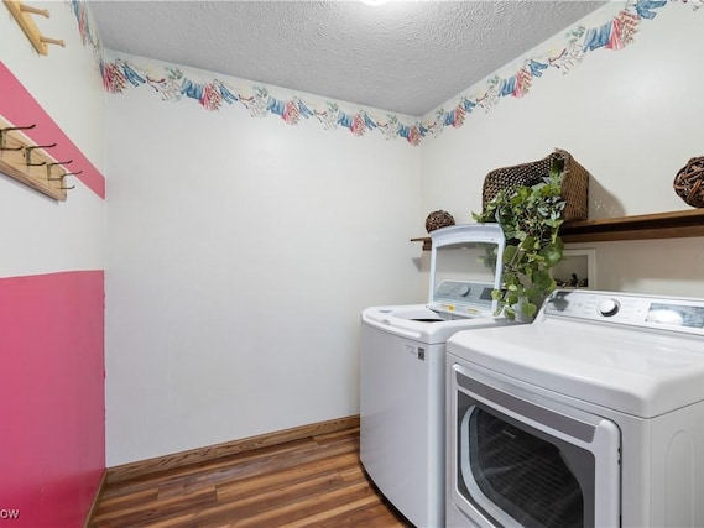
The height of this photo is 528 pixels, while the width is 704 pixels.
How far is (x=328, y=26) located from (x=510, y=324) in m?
1.65

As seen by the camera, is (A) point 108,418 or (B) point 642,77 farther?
(A) point 108,418

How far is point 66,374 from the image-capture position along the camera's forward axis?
3.88 ft

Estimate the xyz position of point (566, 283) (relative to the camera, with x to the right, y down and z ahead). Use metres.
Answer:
(1.02, 0.09, 1.68)

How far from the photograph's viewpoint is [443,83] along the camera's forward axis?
2.20 metres

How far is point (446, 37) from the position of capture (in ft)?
5.75

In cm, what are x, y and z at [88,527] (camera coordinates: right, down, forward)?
(-114, 114, 148)

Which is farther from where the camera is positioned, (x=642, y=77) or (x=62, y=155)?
(x=642, y=77)

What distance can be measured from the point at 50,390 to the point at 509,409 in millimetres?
1378

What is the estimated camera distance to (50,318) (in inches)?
40.7

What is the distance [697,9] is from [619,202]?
71cm

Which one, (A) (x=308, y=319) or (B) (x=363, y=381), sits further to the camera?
(A) (x=308, y=319)

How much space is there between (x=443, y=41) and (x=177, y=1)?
1.26 meters

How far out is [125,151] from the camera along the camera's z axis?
6.08 ft

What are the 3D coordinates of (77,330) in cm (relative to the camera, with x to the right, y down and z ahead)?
(-106, 26, 131)

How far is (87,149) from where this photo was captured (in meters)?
1.47

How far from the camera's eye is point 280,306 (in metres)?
2.22

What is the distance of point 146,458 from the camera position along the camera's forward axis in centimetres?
188

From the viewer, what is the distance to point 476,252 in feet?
7.18

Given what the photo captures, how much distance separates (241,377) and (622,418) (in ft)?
6.19

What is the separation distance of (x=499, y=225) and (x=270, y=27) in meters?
1.47

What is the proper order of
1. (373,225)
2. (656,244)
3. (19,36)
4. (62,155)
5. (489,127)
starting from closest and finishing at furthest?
(19,36), (62,155), (656,244), (489,127), (373,225)

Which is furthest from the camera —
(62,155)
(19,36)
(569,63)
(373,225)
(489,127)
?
(373,225)
